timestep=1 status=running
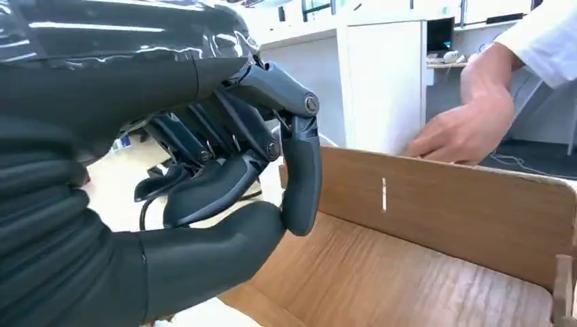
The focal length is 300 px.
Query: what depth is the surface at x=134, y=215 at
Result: Its depth is about 483 mm.
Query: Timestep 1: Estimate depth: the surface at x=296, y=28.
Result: It's roughly 426 mm from the lens.
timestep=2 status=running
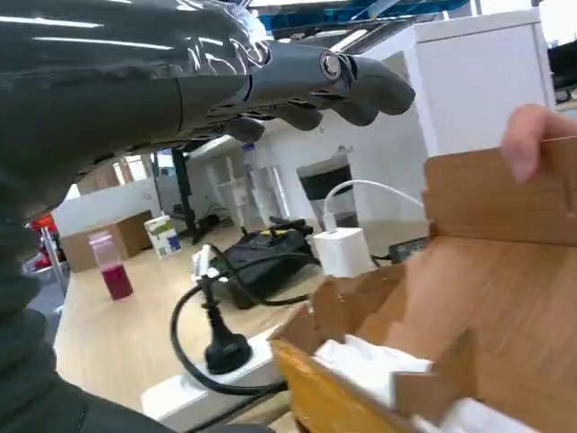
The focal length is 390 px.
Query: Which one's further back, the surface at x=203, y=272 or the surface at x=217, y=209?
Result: The surface at x=217, y=209 is farther.
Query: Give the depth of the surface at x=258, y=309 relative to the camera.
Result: Depth: 488 mm.
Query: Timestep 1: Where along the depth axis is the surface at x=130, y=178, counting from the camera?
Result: 660 mm, roughly.
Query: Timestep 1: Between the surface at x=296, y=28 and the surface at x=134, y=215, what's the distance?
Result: Looks like 390 mm.
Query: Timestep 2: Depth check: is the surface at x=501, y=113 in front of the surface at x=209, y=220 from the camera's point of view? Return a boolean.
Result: True
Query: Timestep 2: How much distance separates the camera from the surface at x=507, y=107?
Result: Somewhere near 398 mm.
